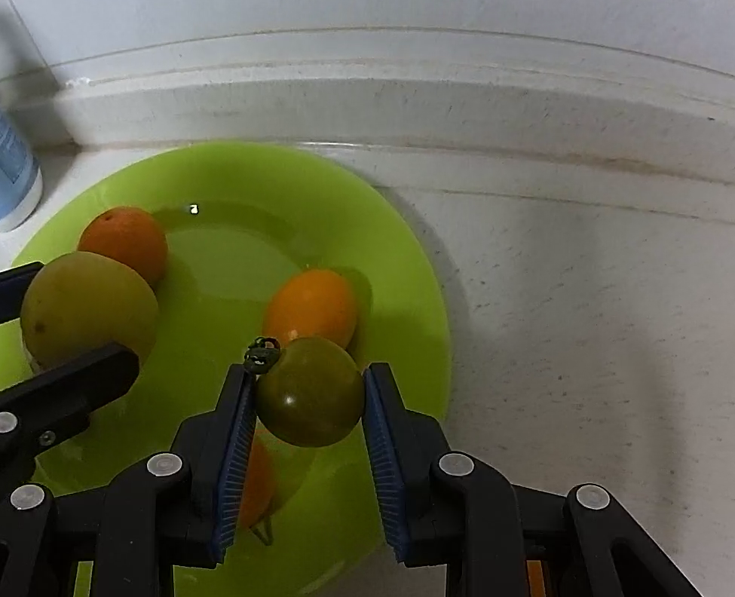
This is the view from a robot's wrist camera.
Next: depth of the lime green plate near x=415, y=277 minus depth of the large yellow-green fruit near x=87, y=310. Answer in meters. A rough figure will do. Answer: The gap is 0.05 m.
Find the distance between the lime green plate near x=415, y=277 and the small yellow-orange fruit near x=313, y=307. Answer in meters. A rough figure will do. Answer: Just about 0.04 m.
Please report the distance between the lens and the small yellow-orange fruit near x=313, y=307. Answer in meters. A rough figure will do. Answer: Maybe 0.16 m.
